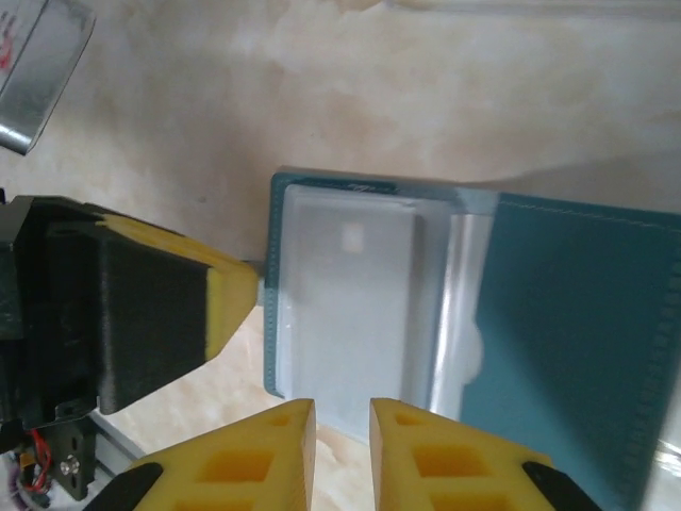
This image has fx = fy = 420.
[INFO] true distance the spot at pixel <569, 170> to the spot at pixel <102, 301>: 6 in.
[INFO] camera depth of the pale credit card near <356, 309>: 6 in.
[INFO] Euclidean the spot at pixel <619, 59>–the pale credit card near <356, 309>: 4 in.
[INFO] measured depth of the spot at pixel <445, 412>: 6 in.
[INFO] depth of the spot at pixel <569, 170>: 5 in.
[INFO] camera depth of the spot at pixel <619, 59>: 5 in.
